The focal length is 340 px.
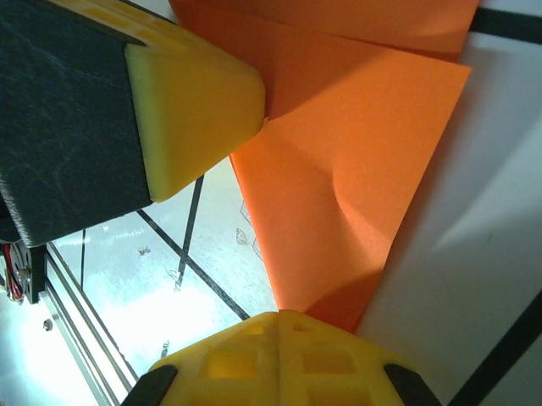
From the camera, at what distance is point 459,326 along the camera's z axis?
71mm

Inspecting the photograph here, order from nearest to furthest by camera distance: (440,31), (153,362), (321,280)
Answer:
(440,31), (321,280), (153,362)

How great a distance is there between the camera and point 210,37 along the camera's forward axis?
10.3cm

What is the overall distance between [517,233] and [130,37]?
81mm

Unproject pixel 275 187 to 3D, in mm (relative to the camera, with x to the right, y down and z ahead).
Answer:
(1, -6, 97)

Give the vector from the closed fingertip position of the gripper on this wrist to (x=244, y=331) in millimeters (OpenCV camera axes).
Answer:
(-8, -5, -15)

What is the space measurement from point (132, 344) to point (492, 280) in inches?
7.29

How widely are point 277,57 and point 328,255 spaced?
5.5 centimetres

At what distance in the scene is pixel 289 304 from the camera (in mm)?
100

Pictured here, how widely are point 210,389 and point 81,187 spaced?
51 millimetres

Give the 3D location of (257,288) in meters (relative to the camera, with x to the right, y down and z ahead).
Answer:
(-0.005, 0.027, 0.111)

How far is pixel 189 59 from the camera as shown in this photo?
6.9 cm

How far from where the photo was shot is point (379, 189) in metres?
0.076

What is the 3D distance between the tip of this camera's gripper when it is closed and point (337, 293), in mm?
20

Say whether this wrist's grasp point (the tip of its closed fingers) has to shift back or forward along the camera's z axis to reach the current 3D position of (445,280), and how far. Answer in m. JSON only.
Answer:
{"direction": "back", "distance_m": 0.022}

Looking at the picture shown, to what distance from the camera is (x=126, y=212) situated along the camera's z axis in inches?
3.13

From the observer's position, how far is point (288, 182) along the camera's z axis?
9.4 cm

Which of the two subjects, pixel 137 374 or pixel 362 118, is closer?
pixel 362 118

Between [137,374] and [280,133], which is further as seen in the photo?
[137,374]

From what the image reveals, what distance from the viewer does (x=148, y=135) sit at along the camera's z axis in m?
0.070

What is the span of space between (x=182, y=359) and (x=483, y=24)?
85mm

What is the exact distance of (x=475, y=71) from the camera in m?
0.062

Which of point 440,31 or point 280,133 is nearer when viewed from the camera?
point 440,31

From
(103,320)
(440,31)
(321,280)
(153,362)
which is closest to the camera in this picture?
(440,31)

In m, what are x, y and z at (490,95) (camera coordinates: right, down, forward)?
(0.040, -0.021, 0.061)

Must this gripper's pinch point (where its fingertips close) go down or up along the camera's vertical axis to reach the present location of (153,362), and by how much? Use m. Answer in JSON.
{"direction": "down", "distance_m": 0.047}

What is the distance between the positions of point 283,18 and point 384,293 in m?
0.075
